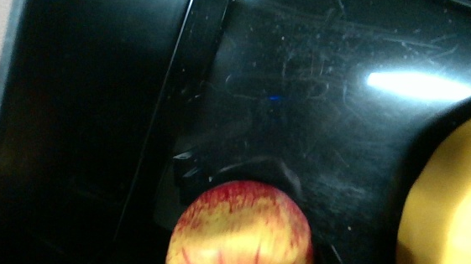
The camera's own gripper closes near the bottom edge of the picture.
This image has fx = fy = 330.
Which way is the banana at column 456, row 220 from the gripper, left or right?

right

